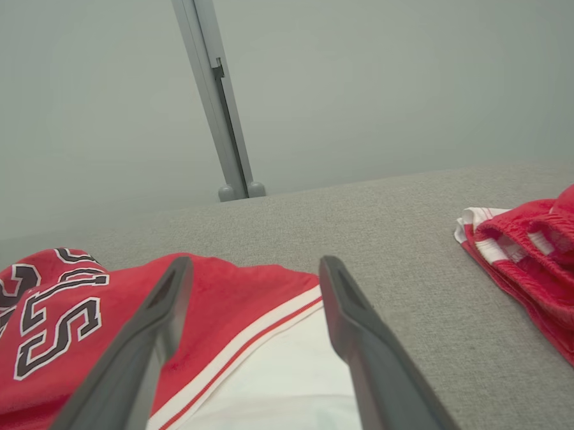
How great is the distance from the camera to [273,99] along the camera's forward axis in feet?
2.120

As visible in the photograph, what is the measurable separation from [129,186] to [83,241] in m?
0.405

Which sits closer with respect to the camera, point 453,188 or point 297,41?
point 453,188

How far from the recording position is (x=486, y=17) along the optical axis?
0.582m

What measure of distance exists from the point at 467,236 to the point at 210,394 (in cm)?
22.6

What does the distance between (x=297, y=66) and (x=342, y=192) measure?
0.336m

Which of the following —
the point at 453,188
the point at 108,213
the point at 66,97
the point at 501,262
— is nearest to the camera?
the point at 501,262

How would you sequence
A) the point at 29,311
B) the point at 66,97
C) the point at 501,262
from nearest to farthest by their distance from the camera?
the point at 29,311, the point at 501,262, the point at 66,97

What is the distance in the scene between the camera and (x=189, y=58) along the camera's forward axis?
1.981 feet

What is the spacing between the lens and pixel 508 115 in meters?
0.675

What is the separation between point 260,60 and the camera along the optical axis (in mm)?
608

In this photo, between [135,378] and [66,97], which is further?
[66,97]

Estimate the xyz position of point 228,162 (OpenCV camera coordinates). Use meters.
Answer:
(-0.138, -0.121, 0.727)

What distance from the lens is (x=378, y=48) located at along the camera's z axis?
23.82 inches

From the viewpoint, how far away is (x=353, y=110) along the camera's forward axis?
66.4 centimetres

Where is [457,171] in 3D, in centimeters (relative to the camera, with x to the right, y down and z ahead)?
(20.6, -5.2, 41.2)

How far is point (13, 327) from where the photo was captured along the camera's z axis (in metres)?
0.180

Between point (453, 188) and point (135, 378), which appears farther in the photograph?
point (453, 188)

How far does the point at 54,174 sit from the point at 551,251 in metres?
0.911

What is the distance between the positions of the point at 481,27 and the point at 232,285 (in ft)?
2.129

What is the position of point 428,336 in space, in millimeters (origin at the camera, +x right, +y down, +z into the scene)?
(87, 76, 201)

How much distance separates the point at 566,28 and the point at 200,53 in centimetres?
64.8

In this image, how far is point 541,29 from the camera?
592 mm
